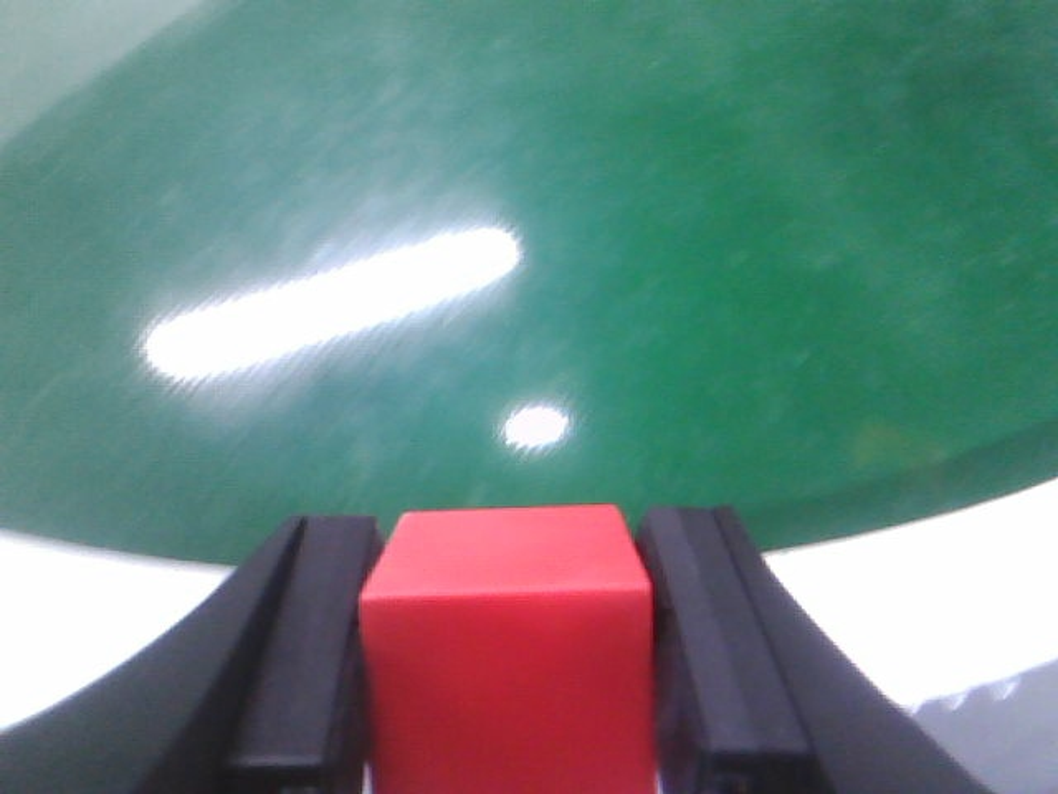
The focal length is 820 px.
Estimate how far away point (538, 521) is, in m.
0.120
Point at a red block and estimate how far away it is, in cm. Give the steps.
Location: (505, 616)
Edge pixels: (366, 654), (650, 649)
Span in the image = sqrt((650 - 366)**2 + (654 - 649)**2) = 284 px
Actual span ~ 3.3 cm
Depth = focal length * actual span / span in the image = 820 * 3.3 / 284 = 9.5 cm
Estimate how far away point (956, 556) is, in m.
0.316
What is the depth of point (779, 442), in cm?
37.8
